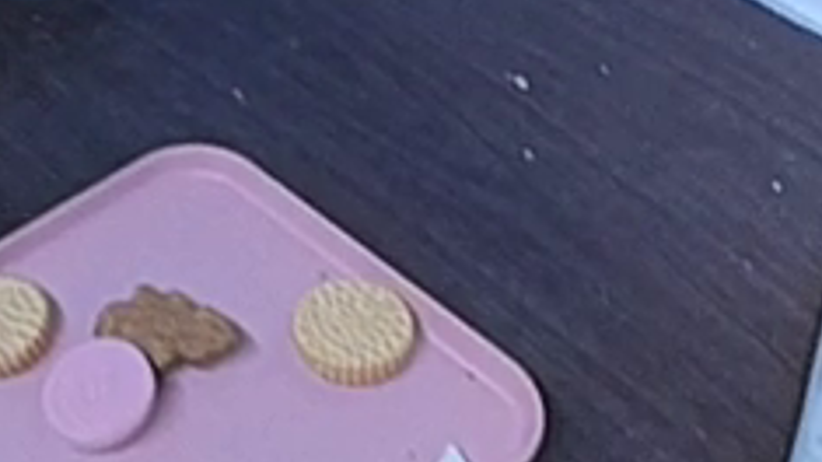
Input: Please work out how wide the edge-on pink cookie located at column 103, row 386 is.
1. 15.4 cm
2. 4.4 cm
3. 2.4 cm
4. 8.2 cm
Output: 2
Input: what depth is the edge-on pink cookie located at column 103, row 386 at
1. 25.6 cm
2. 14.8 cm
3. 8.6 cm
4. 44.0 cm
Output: 4
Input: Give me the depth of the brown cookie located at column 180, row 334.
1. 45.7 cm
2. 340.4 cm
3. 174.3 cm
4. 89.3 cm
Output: 1
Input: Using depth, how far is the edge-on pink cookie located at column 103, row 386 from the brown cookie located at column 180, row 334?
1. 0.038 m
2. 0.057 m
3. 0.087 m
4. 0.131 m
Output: 1
